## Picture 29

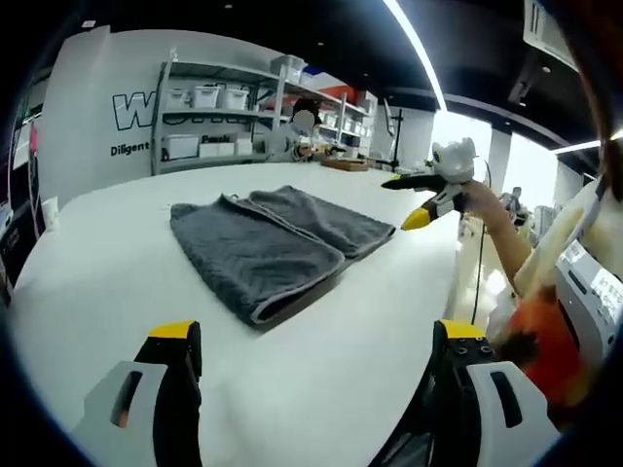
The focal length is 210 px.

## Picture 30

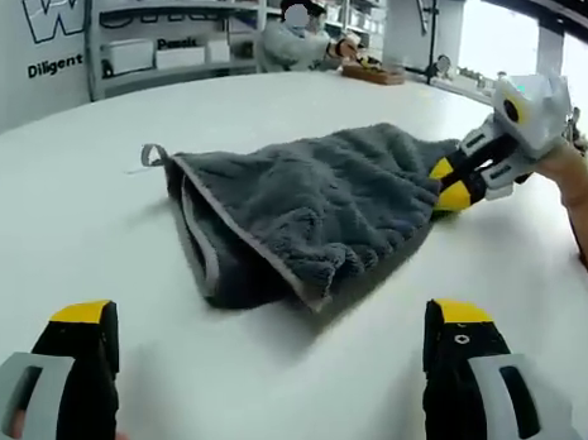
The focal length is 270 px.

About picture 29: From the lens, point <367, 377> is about 14 centimetres away.
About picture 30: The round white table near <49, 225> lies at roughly 19 centimetres from the camera.
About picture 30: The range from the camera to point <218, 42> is 203 centimetres.
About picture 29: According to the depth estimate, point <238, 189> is 62 centimetres from the camera.
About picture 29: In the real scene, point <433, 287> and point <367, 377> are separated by 19 centimetres, point to point.
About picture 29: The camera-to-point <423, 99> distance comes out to 421 centimetres.
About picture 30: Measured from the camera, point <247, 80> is 88 centimetres away.
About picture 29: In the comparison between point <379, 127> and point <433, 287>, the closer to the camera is point <433, 287>.
